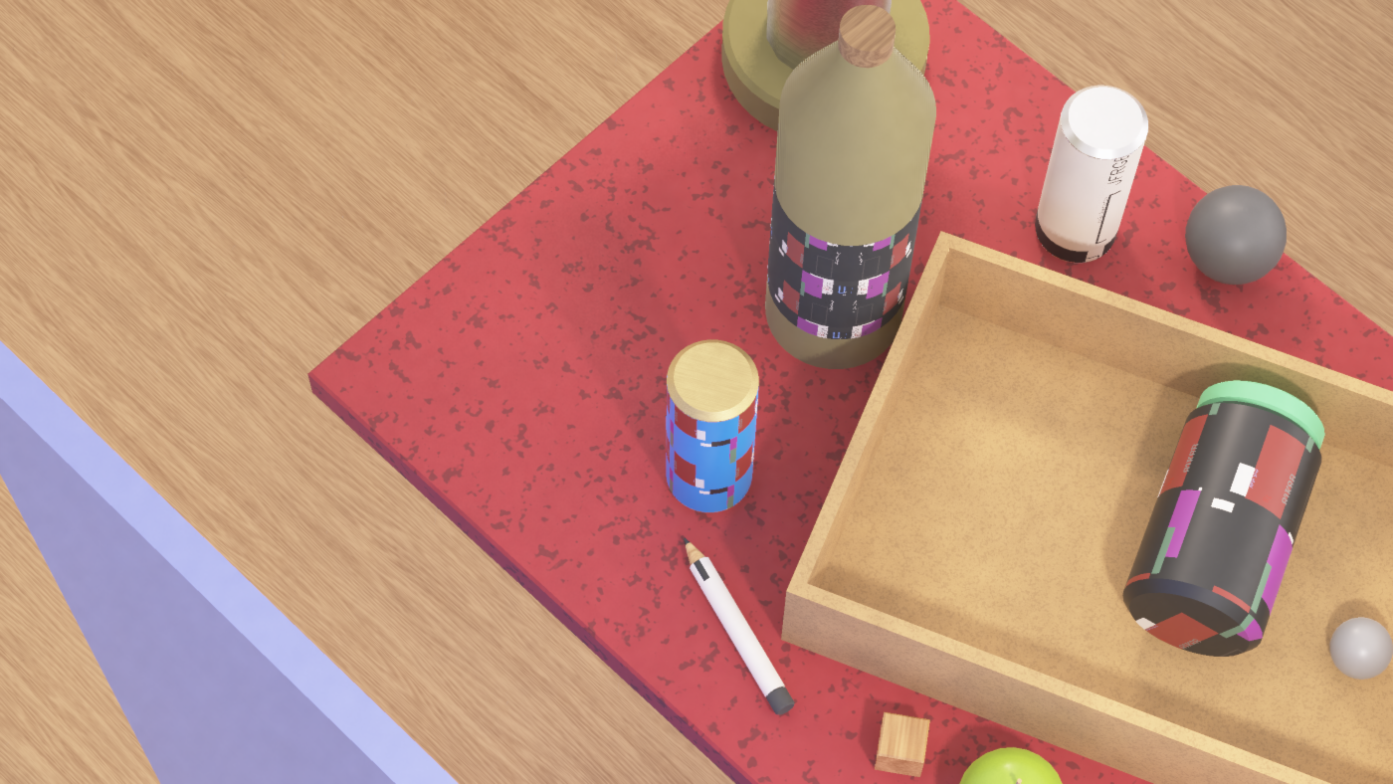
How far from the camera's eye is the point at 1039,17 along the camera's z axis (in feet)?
9.48

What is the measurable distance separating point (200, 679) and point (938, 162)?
0.61 meters

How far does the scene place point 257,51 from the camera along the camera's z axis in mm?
2858

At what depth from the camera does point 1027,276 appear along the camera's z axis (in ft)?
5.34

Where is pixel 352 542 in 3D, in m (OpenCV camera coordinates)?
(-0.336, 0.147, 2.598)

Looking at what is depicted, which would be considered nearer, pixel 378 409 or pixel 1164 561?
pixel 1164 561

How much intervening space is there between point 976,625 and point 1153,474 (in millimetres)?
153

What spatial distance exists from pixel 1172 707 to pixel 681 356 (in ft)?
1.18

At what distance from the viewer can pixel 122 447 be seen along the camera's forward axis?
104.02 inches

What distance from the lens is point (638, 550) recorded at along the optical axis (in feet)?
5.32

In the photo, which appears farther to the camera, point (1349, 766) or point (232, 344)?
point (232, 344)

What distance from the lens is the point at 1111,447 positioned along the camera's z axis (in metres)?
1.65

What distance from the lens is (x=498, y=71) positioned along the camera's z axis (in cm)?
285.0

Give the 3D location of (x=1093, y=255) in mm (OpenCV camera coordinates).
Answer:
(254, -88, 1706)

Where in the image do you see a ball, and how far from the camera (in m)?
(1236, 235), 1.661 m

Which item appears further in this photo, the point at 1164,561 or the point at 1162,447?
the point at 1162,447

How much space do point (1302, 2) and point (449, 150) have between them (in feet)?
3.09

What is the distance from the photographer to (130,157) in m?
2.79

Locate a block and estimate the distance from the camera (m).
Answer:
(901, 744), 1.539 m
